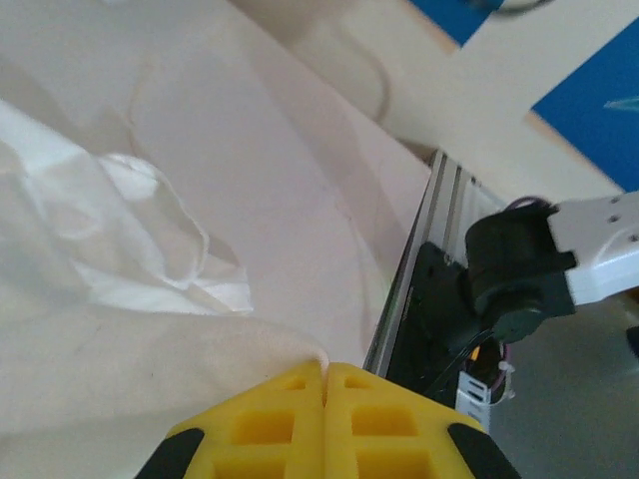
Out of the inside-out t-shirt at (100, 249) and the spot at pixel (620, 127), which is closer in? Answer: the inside-out t-shirt at (100, 249)
Is the camera more than 6 in away from the spot at pixel (426, 413)? Return a boolean. Answer: false
Say which is nearer to the lens: the spot at pixel (472, 277) or the spot at pixel (535, 464). Answer: the spot at pixel (472, 277)
